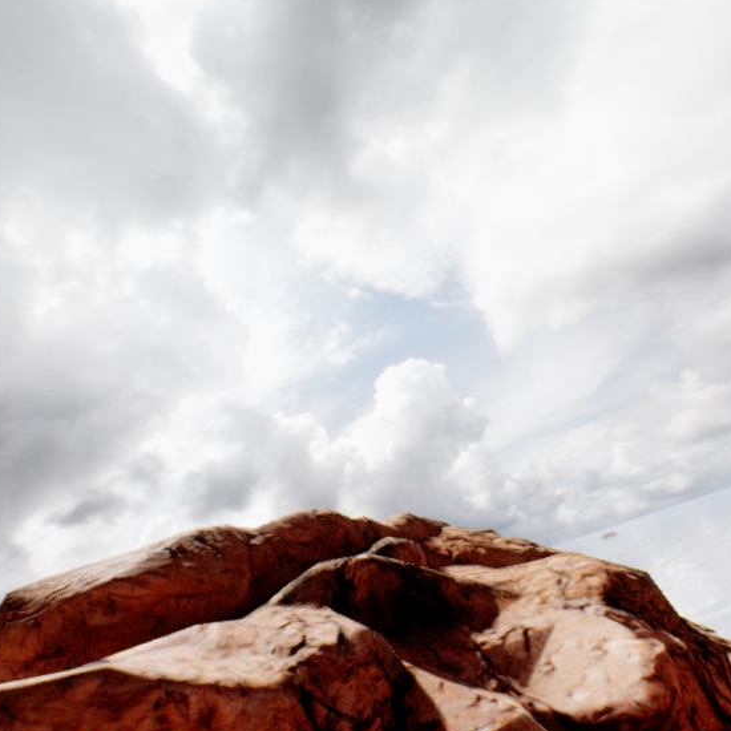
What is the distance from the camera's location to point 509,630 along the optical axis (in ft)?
62.2

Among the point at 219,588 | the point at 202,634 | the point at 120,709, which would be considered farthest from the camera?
the point at 219,588

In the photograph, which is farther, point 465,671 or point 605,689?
point 465,671

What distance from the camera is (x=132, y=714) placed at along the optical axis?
10565 millimetres

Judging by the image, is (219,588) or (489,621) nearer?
(489,621)

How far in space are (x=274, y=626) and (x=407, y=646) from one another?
5858mm

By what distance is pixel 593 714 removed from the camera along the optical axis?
14143mm

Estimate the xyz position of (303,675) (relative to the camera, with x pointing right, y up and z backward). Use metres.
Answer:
(-2.04, -10.59, -13.75)

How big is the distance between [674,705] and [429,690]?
7908mm

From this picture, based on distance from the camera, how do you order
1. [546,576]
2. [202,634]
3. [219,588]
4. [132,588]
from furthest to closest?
1. [546,576]
2. [219,588]
3. [132,588]
4. [202,634]

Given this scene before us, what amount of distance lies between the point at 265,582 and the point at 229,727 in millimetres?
13473

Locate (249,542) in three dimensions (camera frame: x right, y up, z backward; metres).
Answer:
(-7.08, -11.43, -25.54)

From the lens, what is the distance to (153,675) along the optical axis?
11237 millimetres

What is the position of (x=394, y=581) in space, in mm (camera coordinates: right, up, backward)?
(1443, -11463, -21250)

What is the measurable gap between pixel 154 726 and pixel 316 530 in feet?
55.0

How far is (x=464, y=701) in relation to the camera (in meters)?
13.8

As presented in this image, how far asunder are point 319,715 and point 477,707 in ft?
16.7

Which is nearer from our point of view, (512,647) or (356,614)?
(512,647)

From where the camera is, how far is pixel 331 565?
2122 cm

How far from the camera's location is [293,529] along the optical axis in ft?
87.3

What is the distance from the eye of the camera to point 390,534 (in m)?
32.1

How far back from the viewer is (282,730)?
11767mm

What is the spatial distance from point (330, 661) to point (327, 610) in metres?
4.65
